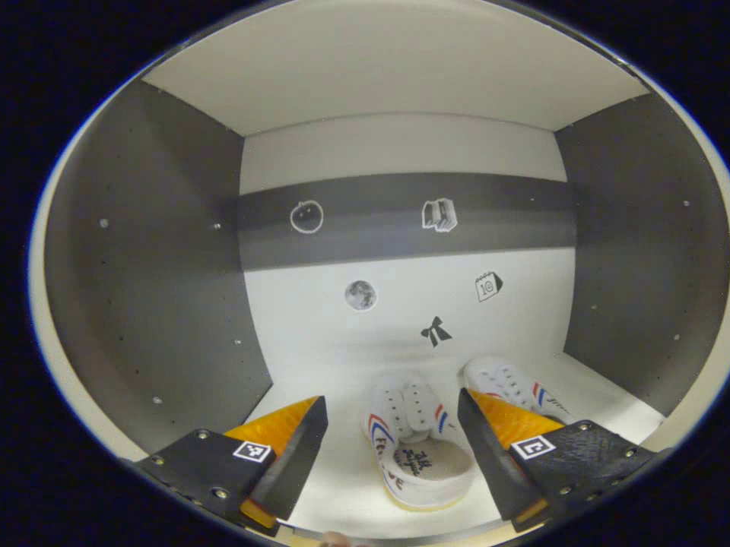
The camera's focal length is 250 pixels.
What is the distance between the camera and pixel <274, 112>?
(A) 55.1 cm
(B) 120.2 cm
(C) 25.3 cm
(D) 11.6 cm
(C)
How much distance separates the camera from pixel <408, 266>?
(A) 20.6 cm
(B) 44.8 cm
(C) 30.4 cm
(C)
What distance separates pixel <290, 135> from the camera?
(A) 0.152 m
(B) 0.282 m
(B)
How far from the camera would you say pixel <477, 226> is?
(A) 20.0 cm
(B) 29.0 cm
(B)
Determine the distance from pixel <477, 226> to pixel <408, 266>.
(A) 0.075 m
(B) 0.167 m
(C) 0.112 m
(C)
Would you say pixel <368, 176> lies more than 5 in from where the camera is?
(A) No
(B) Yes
(B)
